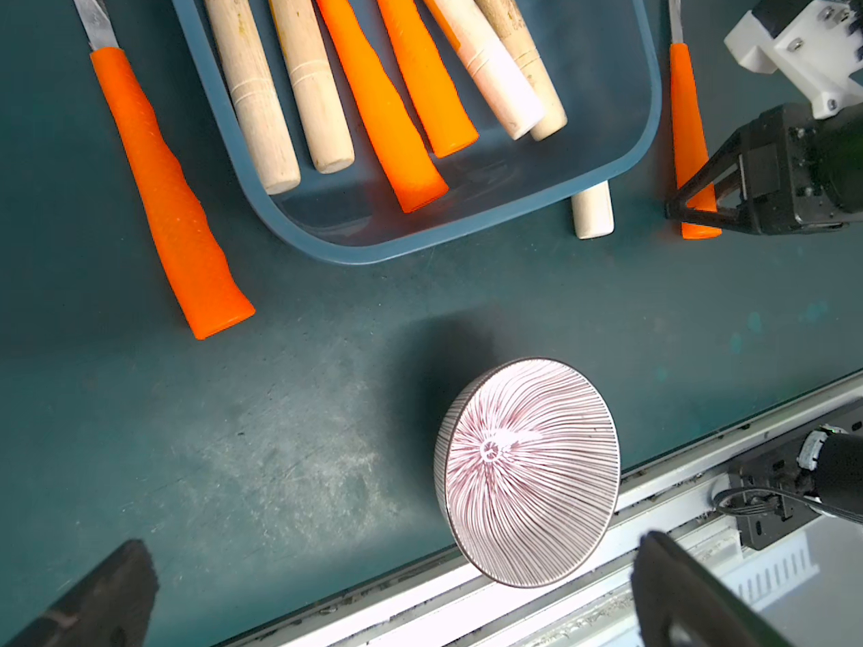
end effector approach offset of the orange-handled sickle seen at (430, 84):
23.8 cm.
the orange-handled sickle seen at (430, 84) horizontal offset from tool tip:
Right 3.2 cm.
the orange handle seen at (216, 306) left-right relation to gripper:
Left.
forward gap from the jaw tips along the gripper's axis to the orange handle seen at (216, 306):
14.7 cm.
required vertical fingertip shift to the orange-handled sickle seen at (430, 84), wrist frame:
Up 8.1 cm.
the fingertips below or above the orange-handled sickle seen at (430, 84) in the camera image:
Below.
